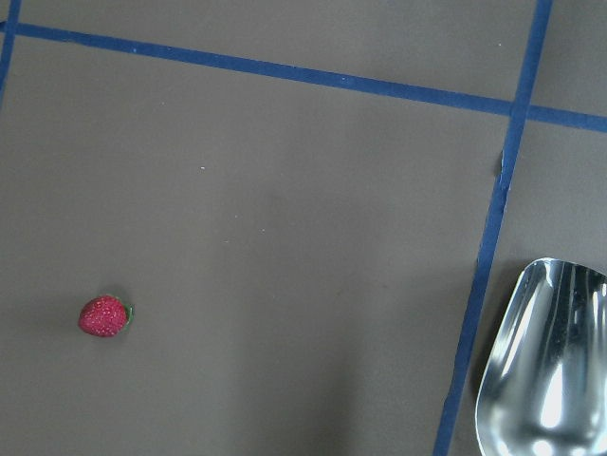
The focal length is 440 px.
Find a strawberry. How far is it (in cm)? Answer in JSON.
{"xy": [103, 316], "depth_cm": 32.0}
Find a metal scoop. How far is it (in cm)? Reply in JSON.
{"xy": [549, 361], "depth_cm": 28.0}
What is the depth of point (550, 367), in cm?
27.9
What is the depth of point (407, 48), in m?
0.31
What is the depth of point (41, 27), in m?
0.35
